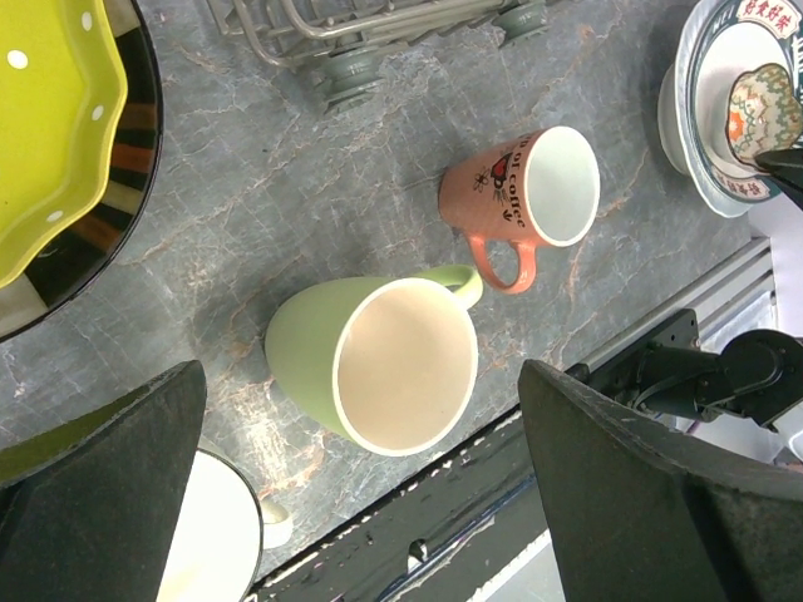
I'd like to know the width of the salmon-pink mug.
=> 9.2 cm
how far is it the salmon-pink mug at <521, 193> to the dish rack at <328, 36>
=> 14.2 cm
